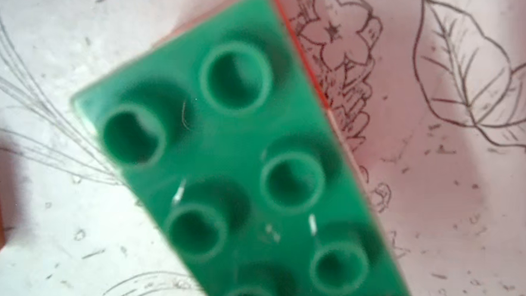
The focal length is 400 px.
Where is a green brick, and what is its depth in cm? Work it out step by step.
Location: (208, 120)
Endpoints: (178, 255), (348, 159)
Size in the image = sqrt((348 - 178)^2 + (255 - 159)^2) = 195 px
Real size ≈ 2.8 cm
Distance from the camera = focal length * real size / size in the image = 400 * 2.8 / 195 = 5.7 cm
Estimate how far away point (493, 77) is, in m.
0.119
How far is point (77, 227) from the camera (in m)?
0.128
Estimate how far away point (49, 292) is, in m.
0.135
